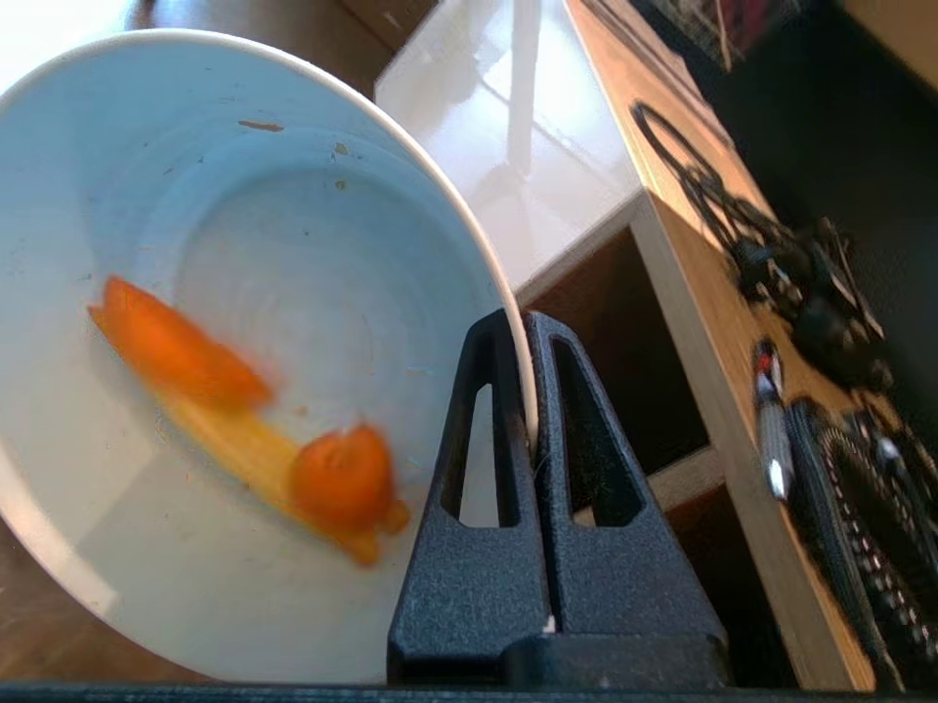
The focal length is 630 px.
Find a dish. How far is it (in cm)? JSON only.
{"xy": [215, 243], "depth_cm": 15.5}
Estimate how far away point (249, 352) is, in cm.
16.4
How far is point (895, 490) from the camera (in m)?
0.296
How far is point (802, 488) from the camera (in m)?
0.239
